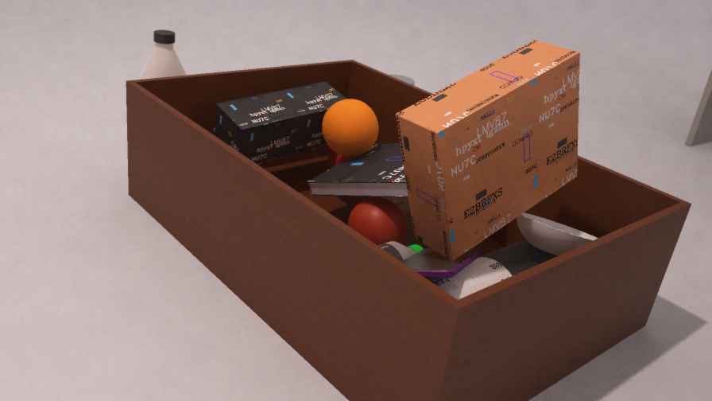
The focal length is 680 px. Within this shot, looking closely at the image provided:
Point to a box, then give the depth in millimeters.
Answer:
(490, 145), 687 millimeters

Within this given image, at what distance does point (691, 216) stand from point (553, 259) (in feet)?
2.261

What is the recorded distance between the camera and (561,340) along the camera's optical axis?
69.0 cm

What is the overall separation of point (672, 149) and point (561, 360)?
3.125 ft

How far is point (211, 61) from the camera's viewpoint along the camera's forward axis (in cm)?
165.6

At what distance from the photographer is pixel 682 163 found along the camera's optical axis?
1.418 meters

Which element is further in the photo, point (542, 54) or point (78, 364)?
point (542, 54)

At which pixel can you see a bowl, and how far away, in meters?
[551,235], 0.744 meters

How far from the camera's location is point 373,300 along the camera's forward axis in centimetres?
60.5

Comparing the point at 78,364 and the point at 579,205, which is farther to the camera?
the point at 579,205

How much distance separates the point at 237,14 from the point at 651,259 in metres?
1.698

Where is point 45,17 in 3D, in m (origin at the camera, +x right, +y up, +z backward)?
(-0.830, 0.488, -1.831)

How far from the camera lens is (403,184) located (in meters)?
0.826

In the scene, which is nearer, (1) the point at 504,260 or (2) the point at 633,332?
(1) the point at 504,260

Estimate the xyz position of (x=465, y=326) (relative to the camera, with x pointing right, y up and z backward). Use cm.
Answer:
(8.7, -10.0, -54.5)

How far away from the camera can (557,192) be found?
89.8 centimetres

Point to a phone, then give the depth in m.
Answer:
[439, 263], 0.712 m

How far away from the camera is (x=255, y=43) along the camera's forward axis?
6.128 feet

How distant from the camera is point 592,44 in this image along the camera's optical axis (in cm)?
246.8

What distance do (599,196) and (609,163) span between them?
1.809 feet
